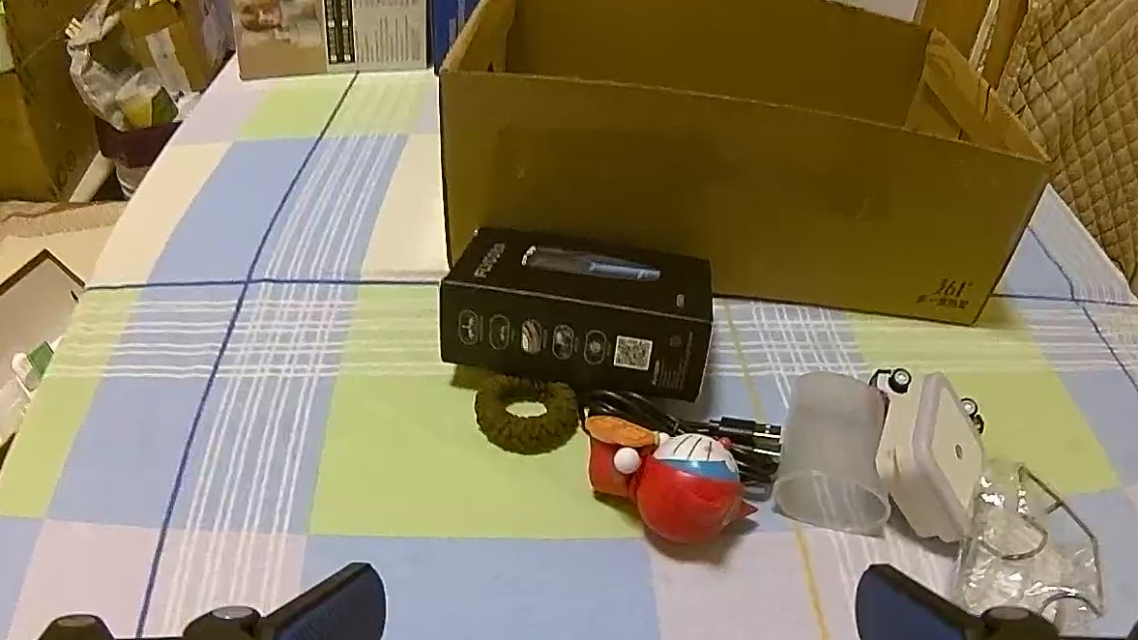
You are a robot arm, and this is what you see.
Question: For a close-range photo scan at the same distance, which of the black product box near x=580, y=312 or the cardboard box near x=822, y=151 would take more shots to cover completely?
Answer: The cardboard box

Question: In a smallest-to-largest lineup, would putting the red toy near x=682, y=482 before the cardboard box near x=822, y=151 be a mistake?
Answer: No

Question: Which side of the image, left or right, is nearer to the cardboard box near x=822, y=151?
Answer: Right

